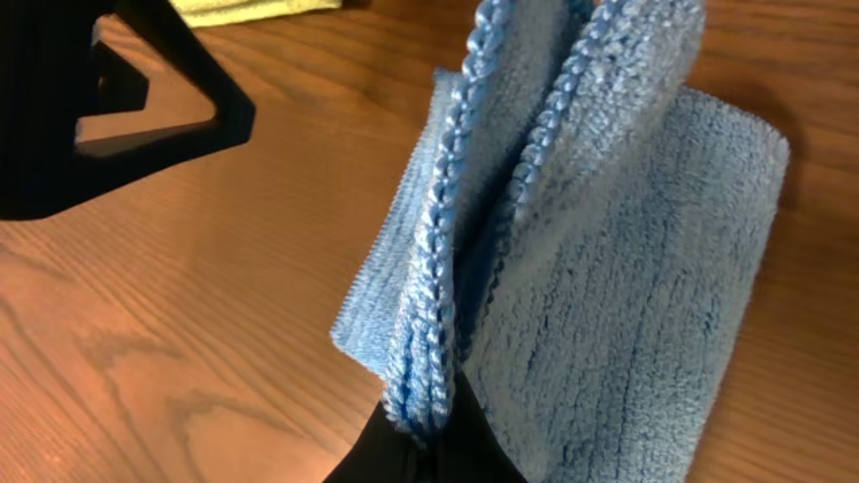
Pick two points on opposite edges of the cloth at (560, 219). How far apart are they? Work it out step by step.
True size ≈ 16.0 cm
Edge pixels: (410, 163), (749, 291)
Size in the image = √((749 − 410)² + (291 − 163)²) = 362 px
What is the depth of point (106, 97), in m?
0.166
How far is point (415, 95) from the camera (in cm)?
23.9
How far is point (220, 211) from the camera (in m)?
0.287
